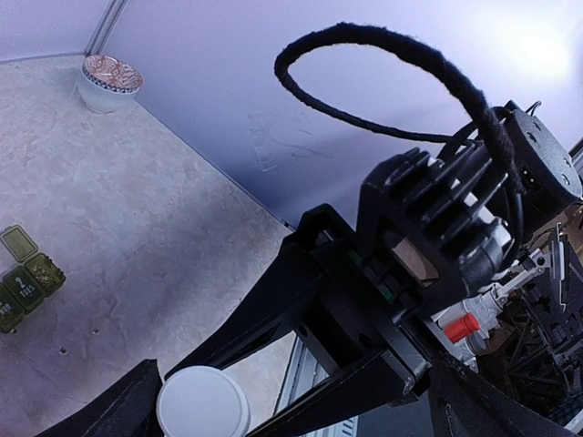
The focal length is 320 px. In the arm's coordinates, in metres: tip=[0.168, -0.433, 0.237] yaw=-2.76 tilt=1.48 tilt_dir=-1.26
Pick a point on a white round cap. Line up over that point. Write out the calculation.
White round cap: pixel (201, 402)
Going straight down, the gripper lands at: (296, 378)
Offset right in the picture ≈ -0.024 m
Offset up in the picture ≈ -0.011 m
Picture right, in the arm's axes = (cos(yaw), sin(yaw)) = (cos(-2.76), sin(-2.76)) = (-0.928, -0.372)
Picture up, in the arm's axes = (-sin(yaw), cos(yaw)) = (0.372, -0.928)
Move = offset right × picture right + offset up × picture up = -0.024 × (-0.928, -0.372) + (-0.011) × (0.372, -0.928) = (0.018, 0.019) m
Target = tip + move = (0.168, -0.433) + (0.018, 0.019) = (0.186, -0.414) m
Distance to move = √(0.018² + 0.019²) = 0.026 m
Already lined up (within 0.02 m)? 0.026 ≥ 0.02, so no
